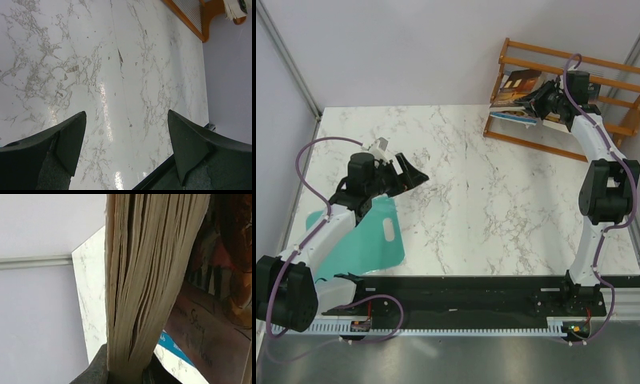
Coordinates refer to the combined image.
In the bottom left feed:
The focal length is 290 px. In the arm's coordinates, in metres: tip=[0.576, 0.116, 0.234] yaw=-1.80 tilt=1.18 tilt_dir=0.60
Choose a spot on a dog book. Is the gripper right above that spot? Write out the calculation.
Dog book: pixel (248, 215)
Spot straight below the gripper: (171, 342)
Gap right in the picture ≈ 0.057 m
Gap up in the picture ≈ 0.061 m
Picture right, in the arm's axes = (cos(yaw), sin(yaw)) = (cos(-1.80), sin(-1.80)) = (-0.227, -0.974)
Picture up, in the arm's axes = (-sin(yaw), cos(yaw)) = (0.974, -0.227)
Move = gap right × picture right + gap up × picture up = 0.057 × (-0.227, -0.974) + 0.061 × (0.974, -0.227) = (0.046, -0.069) m
New position = tip + move = (0.576, 0.116) + (0.046, -0.069) = (0.622, 0.047) m
Length of the move = √(0.046² + (-0.069)²) = 0.083 m
Lined up (within 0.02 m)? 0.083 ≥ 0.02, so no
